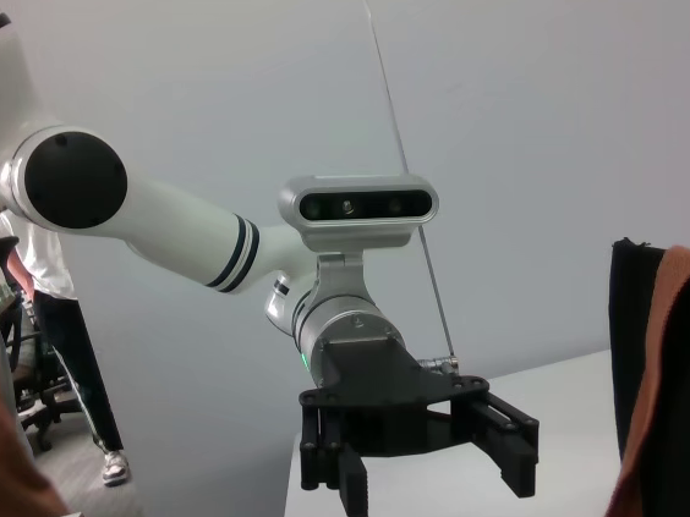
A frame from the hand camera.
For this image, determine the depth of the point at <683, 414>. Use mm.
272
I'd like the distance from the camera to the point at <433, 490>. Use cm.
59.7
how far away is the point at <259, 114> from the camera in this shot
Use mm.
827
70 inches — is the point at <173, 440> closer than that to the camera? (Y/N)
Y
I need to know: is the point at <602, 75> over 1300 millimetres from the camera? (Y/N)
N
